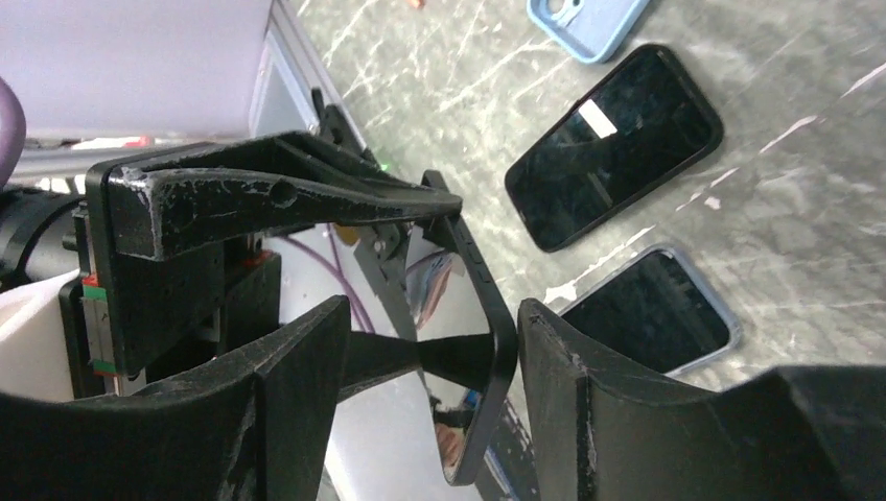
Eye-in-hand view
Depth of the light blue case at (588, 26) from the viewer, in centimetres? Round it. 30cm
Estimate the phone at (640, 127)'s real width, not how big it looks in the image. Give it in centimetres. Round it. 8cm
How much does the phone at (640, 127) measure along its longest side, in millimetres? 149mm
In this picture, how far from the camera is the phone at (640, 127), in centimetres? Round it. 27cm
